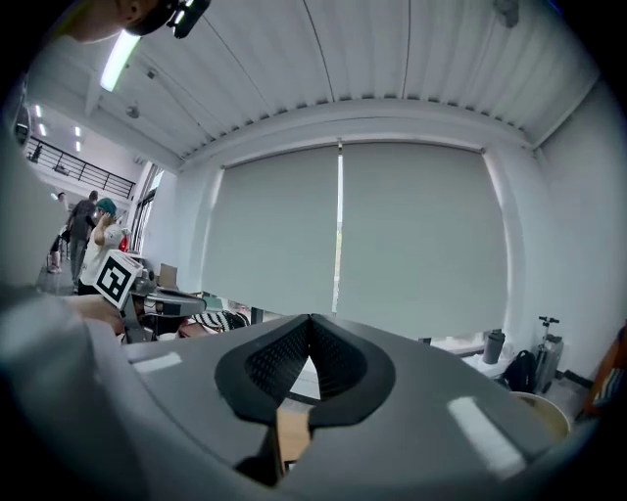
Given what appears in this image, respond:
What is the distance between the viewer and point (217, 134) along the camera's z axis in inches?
61.89

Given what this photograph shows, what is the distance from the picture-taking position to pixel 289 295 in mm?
1318

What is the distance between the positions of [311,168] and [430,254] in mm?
1408

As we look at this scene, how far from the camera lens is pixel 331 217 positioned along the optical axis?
1.326m

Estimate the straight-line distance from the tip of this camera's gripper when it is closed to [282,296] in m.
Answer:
1.333

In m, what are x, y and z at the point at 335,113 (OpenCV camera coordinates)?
(0.223, -1.307, 1.166)

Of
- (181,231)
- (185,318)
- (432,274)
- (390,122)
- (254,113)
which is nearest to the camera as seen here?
(185,318)

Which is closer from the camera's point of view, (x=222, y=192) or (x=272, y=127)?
(x=272, y=127)

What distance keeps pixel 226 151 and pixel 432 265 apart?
273.7 centimetres

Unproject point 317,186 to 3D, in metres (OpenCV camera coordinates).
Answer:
(0.048, -0.582, 1.410)

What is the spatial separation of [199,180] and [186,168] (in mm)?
680

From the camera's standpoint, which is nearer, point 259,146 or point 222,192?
point 259,146

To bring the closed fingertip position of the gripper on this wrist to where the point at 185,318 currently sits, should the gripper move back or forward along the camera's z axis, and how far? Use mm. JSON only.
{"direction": "forward", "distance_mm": 91}

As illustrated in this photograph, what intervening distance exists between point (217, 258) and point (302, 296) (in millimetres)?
1183

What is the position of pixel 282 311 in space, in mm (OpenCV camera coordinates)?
(-287, 633, 1310)

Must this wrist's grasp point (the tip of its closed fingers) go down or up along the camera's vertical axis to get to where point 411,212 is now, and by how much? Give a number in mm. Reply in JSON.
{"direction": "up", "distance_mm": 333}

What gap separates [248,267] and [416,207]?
1.737 metres

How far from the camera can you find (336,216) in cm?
131.3

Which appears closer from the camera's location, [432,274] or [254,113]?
[432,274]

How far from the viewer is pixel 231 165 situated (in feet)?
5.929

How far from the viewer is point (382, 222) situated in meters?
1.197

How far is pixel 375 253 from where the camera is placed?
117.5 cm

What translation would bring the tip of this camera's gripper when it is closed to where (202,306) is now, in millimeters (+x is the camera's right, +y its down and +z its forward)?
(-195, 60, 114)

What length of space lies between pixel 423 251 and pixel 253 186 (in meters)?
1.904

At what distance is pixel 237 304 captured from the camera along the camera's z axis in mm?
1520

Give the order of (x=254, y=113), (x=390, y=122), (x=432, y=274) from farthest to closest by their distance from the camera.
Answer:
(x=254, y=113), (x=390, y=122), (x=432, y=274)

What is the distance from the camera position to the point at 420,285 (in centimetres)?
103.3
